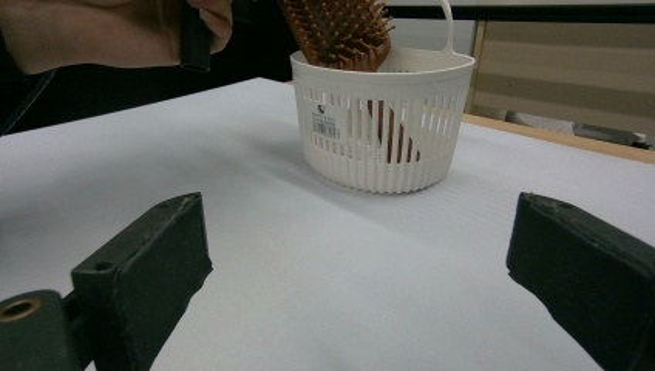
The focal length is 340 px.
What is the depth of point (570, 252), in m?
0.072
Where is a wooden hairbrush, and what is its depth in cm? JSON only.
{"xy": [340, 27], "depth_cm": 28.7}
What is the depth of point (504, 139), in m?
0.380
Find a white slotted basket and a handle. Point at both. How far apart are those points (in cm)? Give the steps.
White slotted basket: pixel (380, 118), depth ≈ 25.0 cm
Handle: pixel (193, 31), depth ≈ 27.2 cm
Difference across the image ≈ 16.7 cm
Depth difference = 27.2 - 25.0 = 2.2 cm
Distance = sqrt(difference across the image^2 + depth difference^2) = sqrt(16.7^2 + 2.2^2) = 16.8 cm
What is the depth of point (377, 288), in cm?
19.8
